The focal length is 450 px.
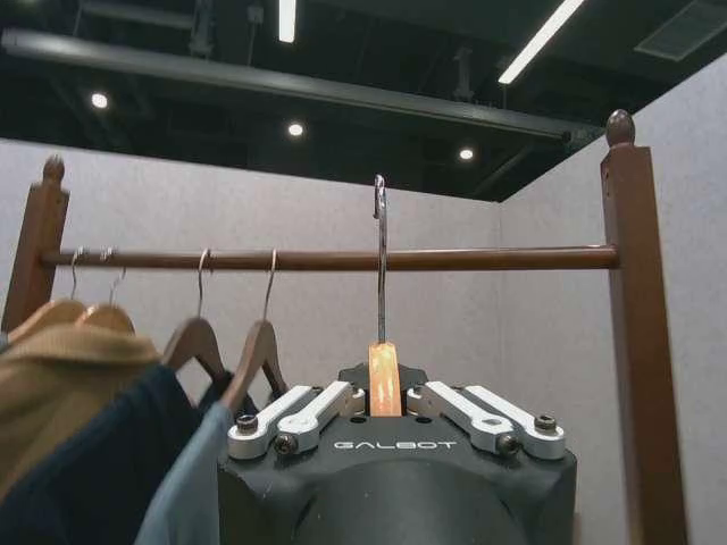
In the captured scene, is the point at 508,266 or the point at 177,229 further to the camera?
the point at 177,229

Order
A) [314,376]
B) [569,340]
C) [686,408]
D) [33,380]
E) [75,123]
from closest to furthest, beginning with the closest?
[33,380]
[686,408]
[569,340]
[314,376]
[75,123]

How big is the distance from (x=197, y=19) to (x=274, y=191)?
2434mm

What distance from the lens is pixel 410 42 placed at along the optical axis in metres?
4.070

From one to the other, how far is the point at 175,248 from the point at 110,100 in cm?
394.7

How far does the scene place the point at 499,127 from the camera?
4113mm

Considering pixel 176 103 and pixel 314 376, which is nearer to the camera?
pixel 314 376

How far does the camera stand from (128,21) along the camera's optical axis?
12.746 ft

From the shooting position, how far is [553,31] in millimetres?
3055

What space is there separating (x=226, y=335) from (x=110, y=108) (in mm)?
4483

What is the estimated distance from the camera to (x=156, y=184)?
211.0 cm

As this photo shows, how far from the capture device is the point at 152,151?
550.8cm

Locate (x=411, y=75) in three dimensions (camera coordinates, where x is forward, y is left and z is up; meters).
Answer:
(4.555, -0.560, 2.055)

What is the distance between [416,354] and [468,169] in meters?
4.389

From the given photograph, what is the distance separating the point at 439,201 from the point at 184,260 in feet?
6.132

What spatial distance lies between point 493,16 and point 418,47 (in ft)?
3.318

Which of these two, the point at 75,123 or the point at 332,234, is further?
the point at 75,123

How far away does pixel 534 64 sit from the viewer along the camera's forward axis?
13.519 ft

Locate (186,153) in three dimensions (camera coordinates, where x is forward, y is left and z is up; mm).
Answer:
(5664, 2178, 1552)

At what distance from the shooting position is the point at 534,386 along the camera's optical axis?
1.850m

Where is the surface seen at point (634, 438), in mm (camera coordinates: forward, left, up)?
(391, -246, -146)

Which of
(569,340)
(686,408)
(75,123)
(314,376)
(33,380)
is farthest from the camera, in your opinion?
(75,123)

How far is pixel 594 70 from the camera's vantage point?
424.0cm
